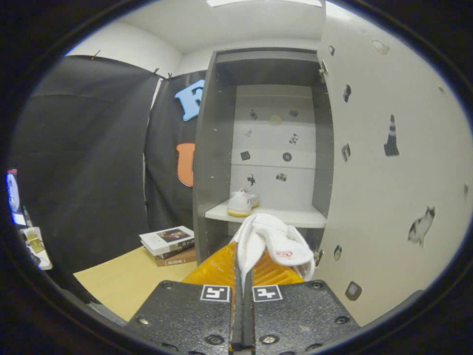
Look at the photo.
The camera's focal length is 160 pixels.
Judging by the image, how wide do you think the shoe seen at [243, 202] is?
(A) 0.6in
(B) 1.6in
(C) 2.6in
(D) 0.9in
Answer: C
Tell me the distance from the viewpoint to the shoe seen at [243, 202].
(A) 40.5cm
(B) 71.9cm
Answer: A
